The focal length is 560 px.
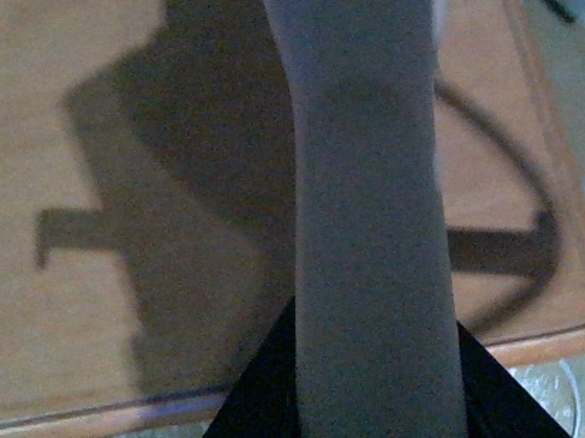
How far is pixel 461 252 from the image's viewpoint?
19.0 centimetres

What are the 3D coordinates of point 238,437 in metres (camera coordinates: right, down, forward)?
(-0.006, 0.026, 0.068)

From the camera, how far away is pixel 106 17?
0.752 feet

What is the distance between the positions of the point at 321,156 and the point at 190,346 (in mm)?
132

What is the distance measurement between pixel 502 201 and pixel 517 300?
0.110 ft

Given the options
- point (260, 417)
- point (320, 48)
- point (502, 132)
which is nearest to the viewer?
point (260, 417)

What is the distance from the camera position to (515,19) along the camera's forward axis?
0.658 feet

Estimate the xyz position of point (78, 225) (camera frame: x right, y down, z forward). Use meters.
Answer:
(-0.080, 0.002, 0.215)

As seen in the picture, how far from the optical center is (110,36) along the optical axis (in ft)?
0.75

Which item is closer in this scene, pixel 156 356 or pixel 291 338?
pixel 291 338

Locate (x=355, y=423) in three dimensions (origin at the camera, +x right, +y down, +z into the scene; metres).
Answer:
(0.008, 0.025, 0.071)

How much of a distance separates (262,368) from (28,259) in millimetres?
165

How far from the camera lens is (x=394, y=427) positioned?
0.230ft

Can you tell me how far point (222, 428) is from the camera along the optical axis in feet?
0.23

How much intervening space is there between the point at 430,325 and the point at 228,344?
0.13 metres

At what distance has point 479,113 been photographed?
0.20 metres

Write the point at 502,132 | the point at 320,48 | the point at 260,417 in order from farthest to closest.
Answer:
the point at 502,132
the point at 320,48
the point at 260,417

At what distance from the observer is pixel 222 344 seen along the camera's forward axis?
7.79 inches

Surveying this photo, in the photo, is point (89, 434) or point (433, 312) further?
point (89, 434)

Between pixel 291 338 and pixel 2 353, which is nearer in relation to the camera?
pixel 291 338

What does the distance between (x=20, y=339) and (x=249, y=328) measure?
0.281 ft

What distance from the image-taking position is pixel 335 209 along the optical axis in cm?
8.1

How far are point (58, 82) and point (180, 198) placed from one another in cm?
7.3
